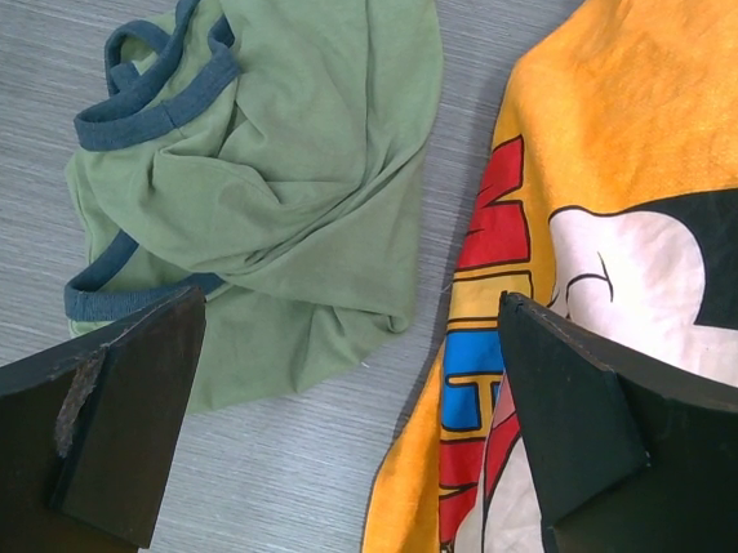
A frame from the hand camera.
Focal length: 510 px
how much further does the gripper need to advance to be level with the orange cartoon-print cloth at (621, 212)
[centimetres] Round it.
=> 7 centimetres.
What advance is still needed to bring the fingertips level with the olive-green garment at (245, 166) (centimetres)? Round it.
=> 13 centimetres in the pointing direction.
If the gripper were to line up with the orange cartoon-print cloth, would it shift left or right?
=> Confirmed: right.
